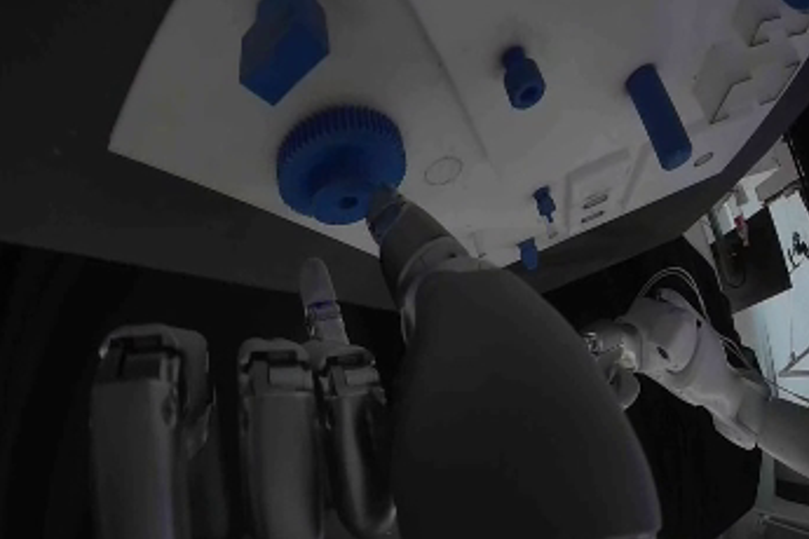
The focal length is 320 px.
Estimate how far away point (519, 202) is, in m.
0.232
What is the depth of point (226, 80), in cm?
8.3
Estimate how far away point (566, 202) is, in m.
0.243
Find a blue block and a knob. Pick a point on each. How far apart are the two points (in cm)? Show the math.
Blue block: at (284, 33), depth ≈ 5.7 cm
Knob: at (341, 162), depth ≈ 12.0 cm
Offset across the image ≈ 0.3 cm
Depth offset = 12.0 - 5.7 = 6.3 cm
Distance = √(offset across the image² + depth offset²) = √(0.3² + 6.3²) = 6.3 cm
